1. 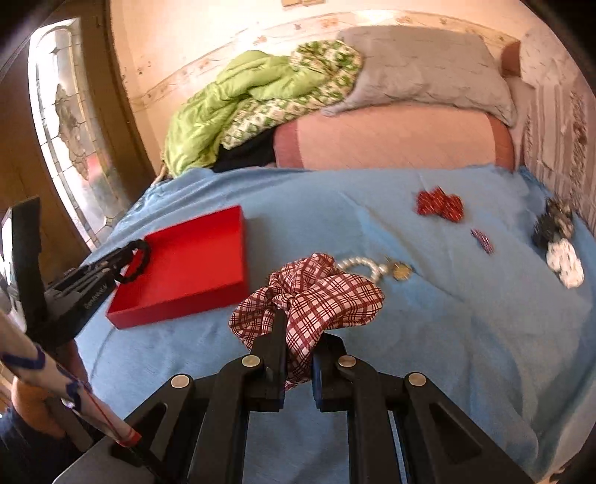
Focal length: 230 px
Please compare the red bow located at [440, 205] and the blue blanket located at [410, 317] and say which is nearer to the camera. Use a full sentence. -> In the comparison between the red bow located at [440, 205] and the blue blanket located at [410, 317], the closer to the camera is the blue blanket.
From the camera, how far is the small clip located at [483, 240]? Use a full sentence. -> From the lens, the small clip located at [483, 240] is about 0.266 m away.
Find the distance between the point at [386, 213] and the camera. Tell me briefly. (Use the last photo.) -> The point at [386, 213] is at a depth of 0.384 m.
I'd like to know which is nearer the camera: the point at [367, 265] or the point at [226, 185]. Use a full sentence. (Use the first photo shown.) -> Out of the point at [367, 265] and the point at [226, 185], closest to the camera is the point at [367, 265].
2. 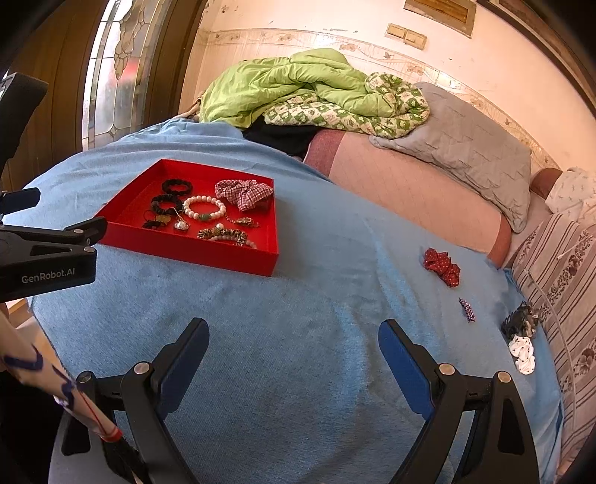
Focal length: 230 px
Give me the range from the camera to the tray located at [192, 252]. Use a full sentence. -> The distance from the camera to the tray located at [192, 252] is 0.237 m.
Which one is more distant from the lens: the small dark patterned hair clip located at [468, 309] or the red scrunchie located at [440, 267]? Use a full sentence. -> From the camera's viewpoint, the farther of the small dark patterned hair clip located at [468, 309] and the red scrunchie located at [440, 267] is the red scrunchie.
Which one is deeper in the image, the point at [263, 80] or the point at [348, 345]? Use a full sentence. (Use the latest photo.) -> When the point at [348, 345] and the point at [263, 80] are compared by camera distance, the farther is the point at [263, 80].
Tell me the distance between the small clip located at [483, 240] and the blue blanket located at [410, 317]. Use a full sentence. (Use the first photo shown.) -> Between the small clip located at [483, 240] and the blue blanket located at [410, 317], the distance is 0.198 m.
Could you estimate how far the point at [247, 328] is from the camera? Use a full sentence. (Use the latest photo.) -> The camera sees the point at [247, 328] at a depth of 0.202 m.
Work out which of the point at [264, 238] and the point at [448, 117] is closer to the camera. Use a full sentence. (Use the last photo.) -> Of the point at [448, 117] and the point at [264, 238], the one nearer the lens is the point at [264, 238].
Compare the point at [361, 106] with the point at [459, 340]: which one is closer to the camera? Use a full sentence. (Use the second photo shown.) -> Between the point at [361, 106] and the point at [459, 340], the lens is nearest to the point at [459, 340].
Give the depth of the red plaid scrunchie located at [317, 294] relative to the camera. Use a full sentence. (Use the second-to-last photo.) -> The depth of the red plaid scrunchie located at [317, 294] is 0.108 m.
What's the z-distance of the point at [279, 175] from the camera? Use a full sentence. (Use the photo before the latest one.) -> The point at [279, 175] appears at a camera distance of 0.655 m.
